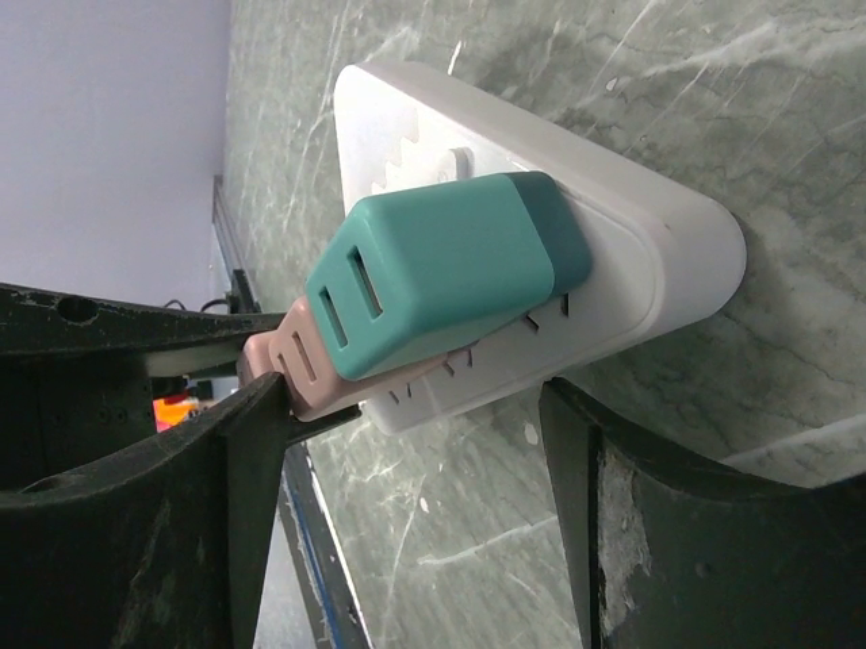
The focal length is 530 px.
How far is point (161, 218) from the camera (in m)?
0.721
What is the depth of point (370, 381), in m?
0.134
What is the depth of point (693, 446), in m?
0.128
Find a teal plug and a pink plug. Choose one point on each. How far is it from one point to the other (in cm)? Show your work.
Teal plug: pixel (430, 267), depth ≈ 9.4 cm
Pink plug: pixel (299, 354), depth ≈ 13.5 cm
Offset in the image plane ≈ 3.9 cm
Depth offset = 13.5 - 9.4 = 4.1 cm
Total distance = √(offset in the image plane² + depth offset²) = √(3.9² + 4.1²) = 5.7 cm
